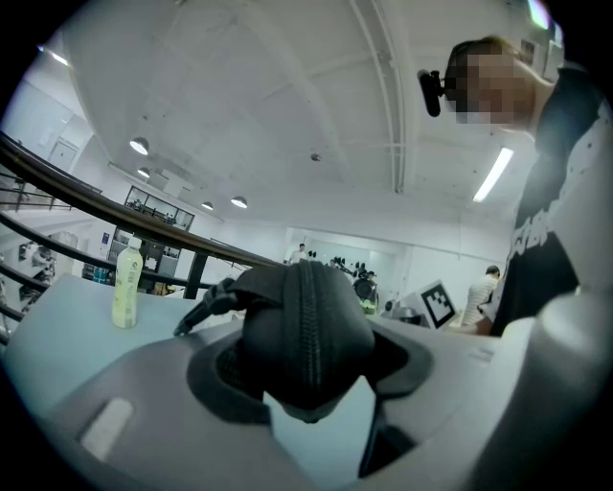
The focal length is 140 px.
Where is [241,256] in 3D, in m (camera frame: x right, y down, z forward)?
(-0.401, 0.066, 0.789)

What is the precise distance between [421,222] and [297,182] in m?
3.639

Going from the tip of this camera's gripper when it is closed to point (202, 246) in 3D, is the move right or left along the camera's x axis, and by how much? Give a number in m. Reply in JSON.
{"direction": "left", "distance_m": 0.516}

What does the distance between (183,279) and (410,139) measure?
10.583 feet

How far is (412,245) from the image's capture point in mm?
2896

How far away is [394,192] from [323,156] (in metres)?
1.988

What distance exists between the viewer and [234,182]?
4.636 meters

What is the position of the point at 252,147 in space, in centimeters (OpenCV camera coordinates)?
(-149.2, -249.9, 311.6)

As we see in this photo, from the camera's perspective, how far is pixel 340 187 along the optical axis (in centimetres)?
393.2

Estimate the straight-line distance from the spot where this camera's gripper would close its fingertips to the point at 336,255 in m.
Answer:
5.461

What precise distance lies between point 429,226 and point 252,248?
5.435 meters

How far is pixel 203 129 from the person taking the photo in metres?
2.533

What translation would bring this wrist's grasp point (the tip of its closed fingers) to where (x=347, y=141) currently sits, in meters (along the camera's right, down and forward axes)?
(0.728, -2.170, 2.417)

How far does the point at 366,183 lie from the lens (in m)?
3.614

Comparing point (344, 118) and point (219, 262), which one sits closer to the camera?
point (344, 118)

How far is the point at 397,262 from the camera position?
445.1cm

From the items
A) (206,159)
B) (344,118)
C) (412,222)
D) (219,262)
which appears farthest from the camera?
(219,262)

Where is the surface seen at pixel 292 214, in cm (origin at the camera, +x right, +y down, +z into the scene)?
(-57.3, -96.6, 442.1)

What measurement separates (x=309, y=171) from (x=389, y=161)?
202.6 cm

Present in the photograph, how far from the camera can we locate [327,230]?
3.843 metres

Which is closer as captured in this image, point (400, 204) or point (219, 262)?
point (400, 204)

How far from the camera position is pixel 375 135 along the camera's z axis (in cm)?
216.6

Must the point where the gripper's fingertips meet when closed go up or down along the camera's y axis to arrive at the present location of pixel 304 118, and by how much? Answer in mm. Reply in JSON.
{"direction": "up", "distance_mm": 2440}

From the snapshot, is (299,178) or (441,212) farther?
(299,178)

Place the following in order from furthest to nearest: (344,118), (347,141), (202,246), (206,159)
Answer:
(206,159), (347,141), (344,118), (202,246)

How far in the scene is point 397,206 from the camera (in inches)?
125.28

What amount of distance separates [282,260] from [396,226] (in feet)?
11.092
